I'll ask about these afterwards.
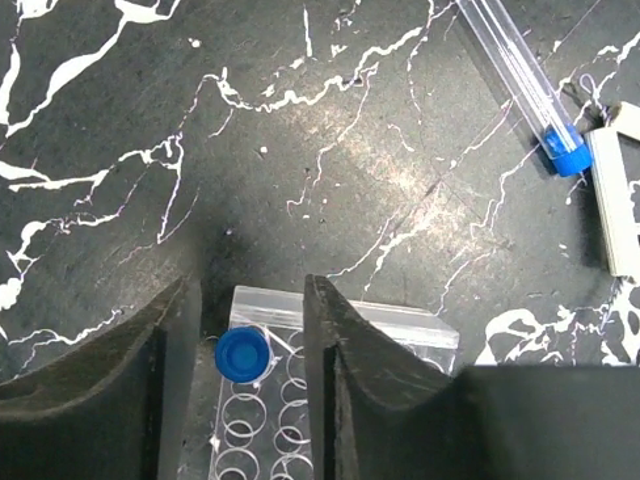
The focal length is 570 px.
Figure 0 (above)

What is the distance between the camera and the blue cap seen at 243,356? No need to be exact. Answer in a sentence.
The distance between the lens and the blue cap seen at 243,356 is 13 cm.
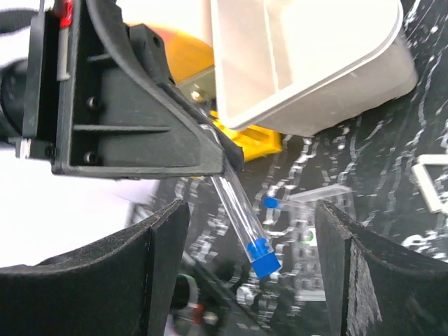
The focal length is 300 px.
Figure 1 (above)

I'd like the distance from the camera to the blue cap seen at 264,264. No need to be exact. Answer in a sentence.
The estimated depth of the blue cap seen at 264,264 from the camera is 14 cm.
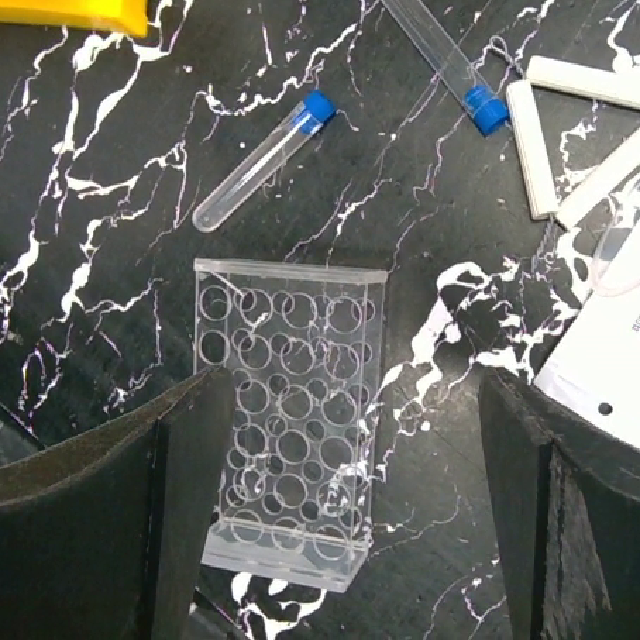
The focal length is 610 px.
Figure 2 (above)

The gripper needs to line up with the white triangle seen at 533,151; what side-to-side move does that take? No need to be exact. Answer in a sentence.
With respect to the gripper tips, the lateral displacement of the white triangle seen at 533,151 is 7 cm right.
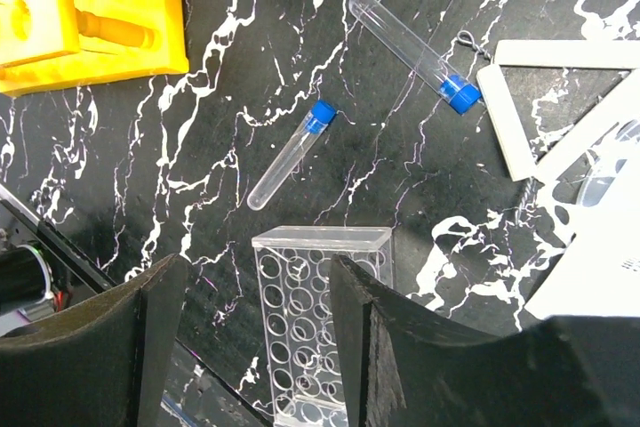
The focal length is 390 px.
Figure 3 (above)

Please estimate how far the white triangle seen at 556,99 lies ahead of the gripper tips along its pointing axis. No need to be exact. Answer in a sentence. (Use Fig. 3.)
Counting only the direction the gripper points, the white triangle seen at 556,99 is ahead of the jaw tips by 7 cm.
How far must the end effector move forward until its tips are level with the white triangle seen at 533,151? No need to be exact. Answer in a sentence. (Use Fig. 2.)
The approach-axis offset between the TCP and the white triangle seen at 533,151 is 12 cm.
